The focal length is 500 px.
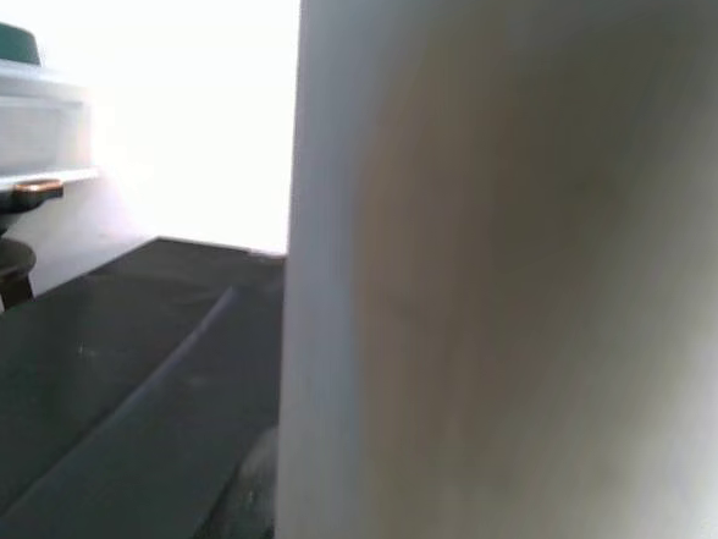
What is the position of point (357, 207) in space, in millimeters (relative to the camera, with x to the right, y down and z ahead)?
(0, -9, 70)

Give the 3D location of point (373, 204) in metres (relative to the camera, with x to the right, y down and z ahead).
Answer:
(0.002, -0.009, 0.069)

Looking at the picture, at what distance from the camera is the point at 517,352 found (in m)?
0.07

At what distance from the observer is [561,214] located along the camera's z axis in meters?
0.07

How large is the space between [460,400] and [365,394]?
0.01 metres

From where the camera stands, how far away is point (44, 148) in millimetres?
645

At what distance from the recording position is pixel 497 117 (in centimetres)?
6.5

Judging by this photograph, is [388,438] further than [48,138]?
No

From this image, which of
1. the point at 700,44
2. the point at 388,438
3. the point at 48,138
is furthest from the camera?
the point at 48,138

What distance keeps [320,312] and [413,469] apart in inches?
1.26

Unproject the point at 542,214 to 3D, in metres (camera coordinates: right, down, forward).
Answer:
(0.025, -0.007, 0.067)

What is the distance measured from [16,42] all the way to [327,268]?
0.72m

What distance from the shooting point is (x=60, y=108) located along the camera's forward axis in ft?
2.16

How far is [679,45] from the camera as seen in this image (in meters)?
0.06

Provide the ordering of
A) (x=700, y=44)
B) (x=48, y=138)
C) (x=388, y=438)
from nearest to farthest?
(x=700, y=44), (x=388, y=438), (x=48, y=138)

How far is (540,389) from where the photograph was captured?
7.6 centimetres

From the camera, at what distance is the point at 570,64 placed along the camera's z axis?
0.202 feet

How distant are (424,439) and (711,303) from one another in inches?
1.84

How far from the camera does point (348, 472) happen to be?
0.08 metres

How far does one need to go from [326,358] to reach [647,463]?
5.3 cm

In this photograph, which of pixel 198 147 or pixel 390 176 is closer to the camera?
pixel 390 176

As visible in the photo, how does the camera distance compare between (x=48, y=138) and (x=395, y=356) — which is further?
(x=48, y=138)

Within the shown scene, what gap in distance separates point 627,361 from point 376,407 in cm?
3.9
